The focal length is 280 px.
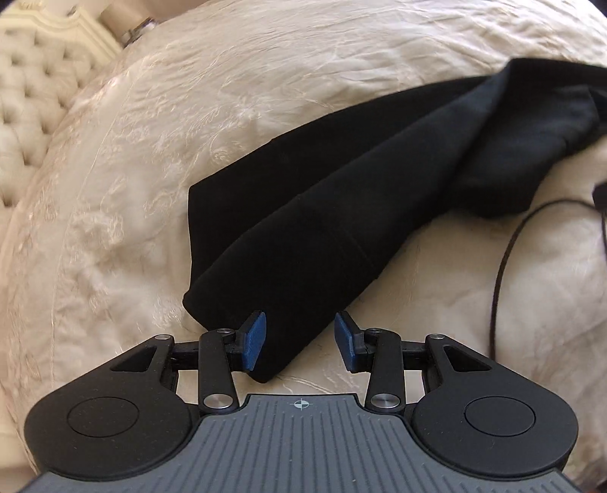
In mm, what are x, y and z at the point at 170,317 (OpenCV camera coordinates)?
(-134, 65, 261)

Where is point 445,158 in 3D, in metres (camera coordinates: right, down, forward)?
(0.111, -0.074, 0.189)

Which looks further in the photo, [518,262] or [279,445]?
[518,262]

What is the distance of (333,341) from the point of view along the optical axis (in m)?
0.19

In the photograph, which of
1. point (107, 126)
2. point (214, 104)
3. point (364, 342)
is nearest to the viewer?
point (364, 342)

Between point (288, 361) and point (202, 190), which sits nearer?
point (288, 361)

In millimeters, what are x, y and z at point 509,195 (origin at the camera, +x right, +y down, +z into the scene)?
(150, -42, 161)

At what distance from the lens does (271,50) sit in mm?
406

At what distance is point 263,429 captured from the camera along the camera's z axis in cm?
5.2

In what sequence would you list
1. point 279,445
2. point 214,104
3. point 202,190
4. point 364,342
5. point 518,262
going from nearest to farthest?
1. point 279,445
2. point 364,342
3. point 518,262
4. point 202,190
5. point 214,104

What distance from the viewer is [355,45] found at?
332 mm

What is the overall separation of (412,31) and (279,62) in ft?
0.72

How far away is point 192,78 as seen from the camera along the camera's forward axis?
1.563 ft

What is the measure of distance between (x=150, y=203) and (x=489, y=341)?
15.42 inches

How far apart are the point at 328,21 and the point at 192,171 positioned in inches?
15.71

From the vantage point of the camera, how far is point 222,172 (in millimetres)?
301

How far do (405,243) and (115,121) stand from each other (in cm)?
62.7

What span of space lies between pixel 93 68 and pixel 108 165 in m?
1.03

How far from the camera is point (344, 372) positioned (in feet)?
0.58

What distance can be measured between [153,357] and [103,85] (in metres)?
0.92

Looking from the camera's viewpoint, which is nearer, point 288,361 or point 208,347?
point 208,347

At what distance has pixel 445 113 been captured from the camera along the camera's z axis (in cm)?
20.5

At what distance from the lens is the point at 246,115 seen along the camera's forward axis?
334 mm
